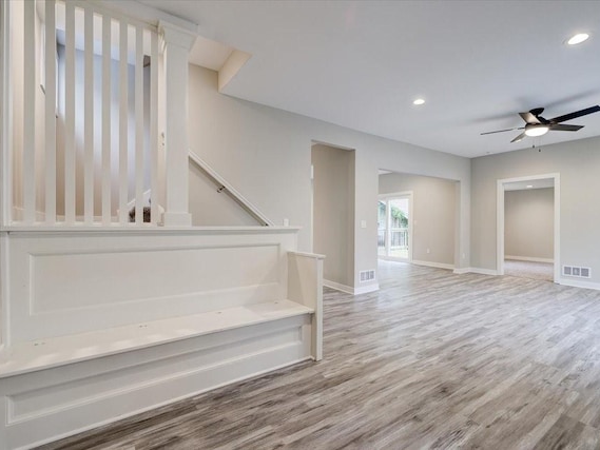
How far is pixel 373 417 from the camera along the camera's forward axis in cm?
180

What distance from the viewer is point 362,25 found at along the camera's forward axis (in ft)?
7.95

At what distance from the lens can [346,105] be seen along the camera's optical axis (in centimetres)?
404

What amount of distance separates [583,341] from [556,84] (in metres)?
2.82

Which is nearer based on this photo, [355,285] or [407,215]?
[355,285]

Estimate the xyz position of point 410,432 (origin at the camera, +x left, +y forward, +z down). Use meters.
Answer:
(-0.63, 1.68, 1.18)

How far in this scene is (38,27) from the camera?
9.19 ft

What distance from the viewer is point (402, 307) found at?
419 centimetres

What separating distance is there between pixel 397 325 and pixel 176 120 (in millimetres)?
3128

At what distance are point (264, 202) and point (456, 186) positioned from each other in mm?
5368

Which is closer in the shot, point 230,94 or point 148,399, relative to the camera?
point 148,399

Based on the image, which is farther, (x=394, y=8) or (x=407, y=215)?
(x=407, y=215)

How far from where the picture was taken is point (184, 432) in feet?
5.51

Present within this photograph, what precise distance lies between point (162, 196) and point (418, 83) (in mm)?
3052

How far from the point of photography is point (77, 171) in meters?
3.27

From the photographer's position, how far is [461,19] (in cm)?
230

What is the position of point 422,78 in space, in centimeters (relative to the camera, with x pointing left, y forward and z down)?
(-136, 326, -162)

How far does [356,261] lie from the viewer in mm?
5026

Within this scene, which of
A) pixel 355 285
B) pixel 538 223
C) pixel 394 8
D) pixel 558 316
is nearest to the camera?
pixel 394 8

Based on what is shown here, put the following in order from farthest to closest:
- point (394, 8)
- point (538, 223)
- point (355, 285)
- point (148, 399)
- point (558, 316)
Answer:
point (538, 223) > point (355, 285) > point (558, 316) > point (394, 8) > point (148, 399)

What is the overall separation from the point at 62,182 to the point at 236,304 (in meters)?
2.49

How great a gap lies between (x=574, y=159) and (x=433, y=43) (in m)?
5.12

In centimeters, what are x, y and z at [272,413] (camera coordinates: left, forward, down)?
(17, 185, 116)
